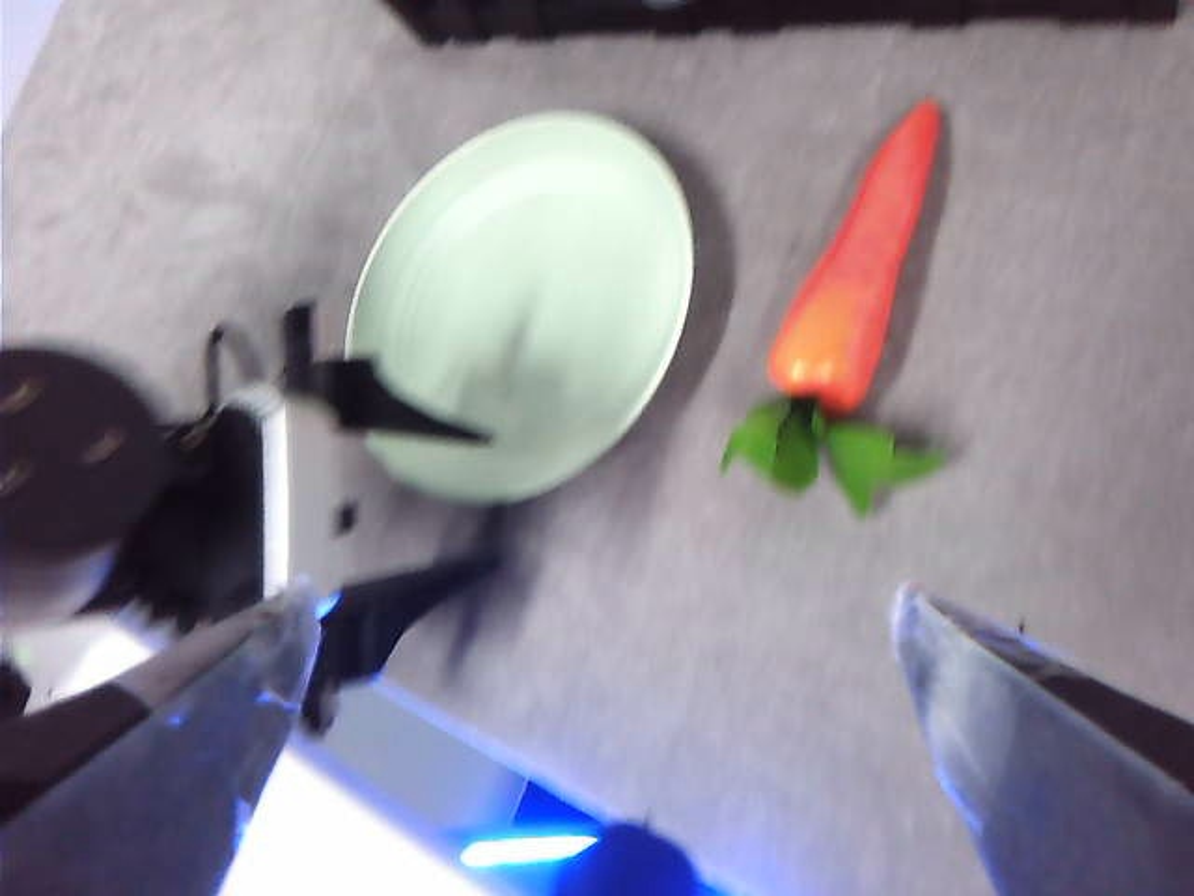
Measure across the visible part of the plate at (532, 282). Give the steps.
Real size ≈ 20.4 cm
Opposite edges: (427, 493), (613, 122)
Size in pixels = √((613 − 427)² + (493 − 122)²) = 415 px
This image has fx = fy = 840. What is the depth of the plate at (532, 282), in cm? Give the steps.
Depth = focal length × real size ÷ size in pixels = 840 × 20.4 ÷ 415 = 41.3 cm
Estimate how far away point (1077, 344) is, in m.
0.320
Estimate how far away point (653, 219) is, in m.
0.402
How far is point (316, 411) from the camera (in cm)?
28.4
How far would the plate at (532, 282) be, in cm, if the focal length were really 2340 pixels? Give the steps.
Depth = focal length × real size ÷ size in pixels = 2340 × 20.4 ÷ 415 = 115.0 cm
